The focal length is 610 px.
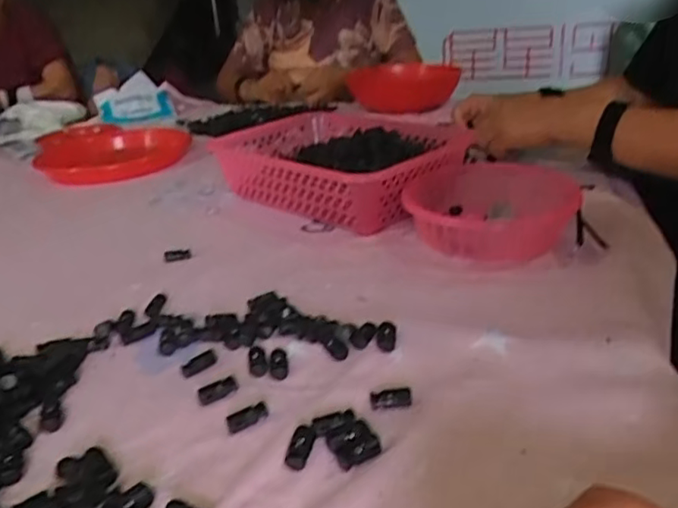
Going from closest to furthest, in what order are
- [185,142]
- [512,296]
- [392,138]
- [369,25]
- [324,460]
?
[324,460] < [512,296] < [392,138] < [185,142] < [369,25]

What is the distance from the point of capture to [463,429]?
0.363m

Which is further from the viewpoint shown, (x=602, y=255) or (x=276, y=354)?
(x=602, y=255)

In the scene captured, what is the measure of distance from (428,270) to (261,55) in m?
0.985

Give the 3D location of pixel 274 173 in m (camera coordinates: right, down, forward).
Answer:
(-0.073, -0.090, 0.678)

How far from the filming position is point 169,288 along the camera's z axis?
0.559 m

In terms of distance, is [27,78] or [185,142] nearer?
[185,142]

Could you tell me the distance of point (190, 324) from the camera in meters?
0.492

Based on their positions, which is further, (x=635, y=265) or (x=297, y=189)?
(x=297, y=189)

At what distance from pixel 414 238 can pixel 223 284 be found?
0.196 meters

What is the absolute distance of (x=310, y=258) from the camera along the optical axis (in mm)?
592

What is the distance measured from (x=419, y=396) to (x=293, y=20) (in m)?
1.135

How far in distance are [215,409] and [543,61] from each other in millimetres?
2341

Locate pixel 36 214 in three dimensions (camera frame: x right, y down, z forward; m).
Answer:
(-0.432, -0.056, 0.865)

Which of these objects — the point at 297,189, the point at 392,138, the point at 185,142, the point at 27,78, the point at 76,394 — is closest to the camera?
the point at 76,394

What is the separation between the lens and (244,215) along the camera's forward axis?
0.731m

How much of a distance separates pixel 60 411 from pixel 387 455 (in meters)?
0.223

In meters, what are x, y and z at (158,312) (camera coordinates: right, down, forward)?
(-0.156, 0.051, 0.523)

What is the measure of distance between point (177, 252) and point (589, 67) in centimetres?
205.0

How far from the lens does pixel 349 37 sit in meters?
1.282

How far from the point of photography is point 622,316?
17.80 inches

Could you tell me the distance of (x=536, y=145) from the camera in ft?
2.553

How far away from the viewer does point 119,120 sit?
1183 millimetres
